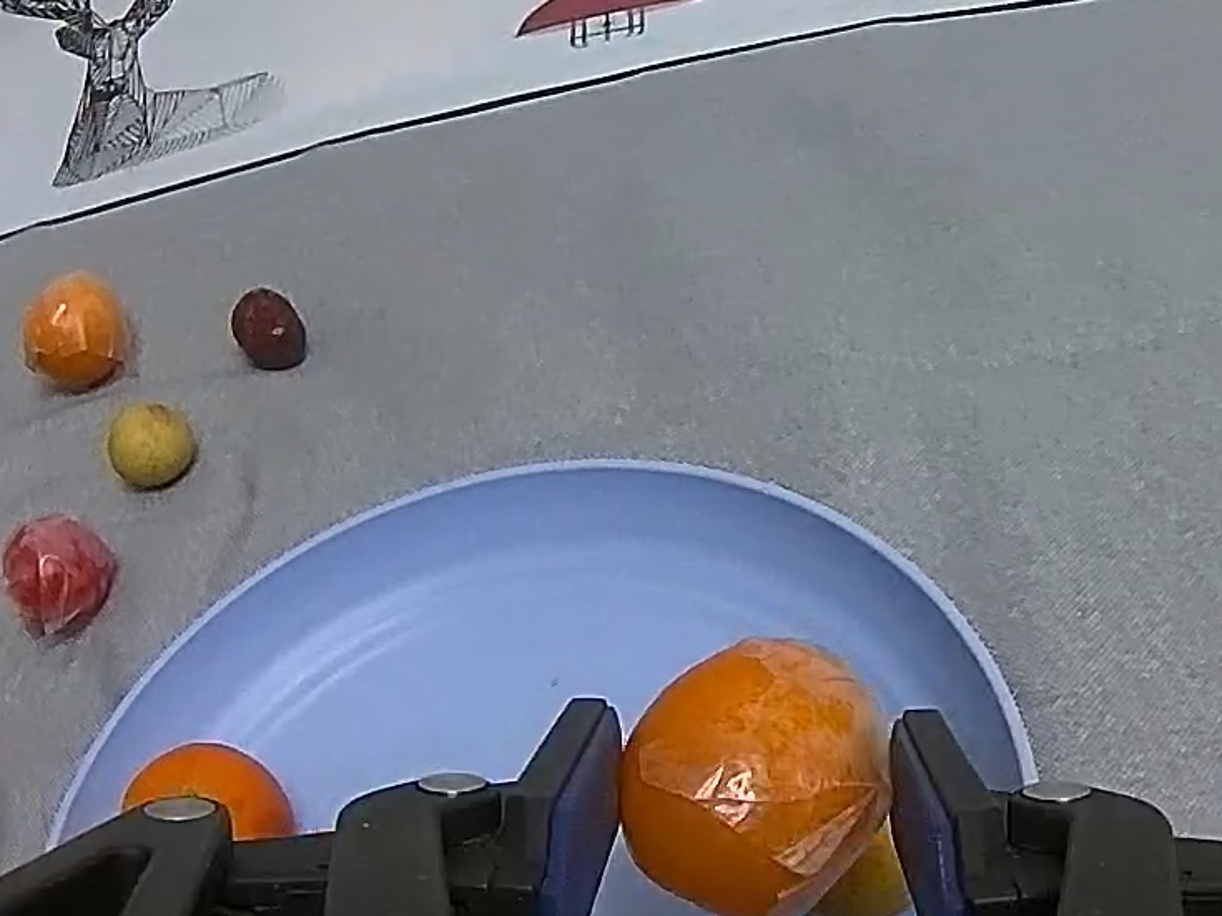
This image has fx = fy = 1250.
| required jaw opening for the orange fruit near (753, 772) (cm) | 3.0 |
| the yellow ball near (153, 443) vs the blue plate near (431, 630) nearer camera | blue plate |
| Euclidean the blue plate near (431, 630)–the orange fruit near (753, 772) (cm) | 16.1 |
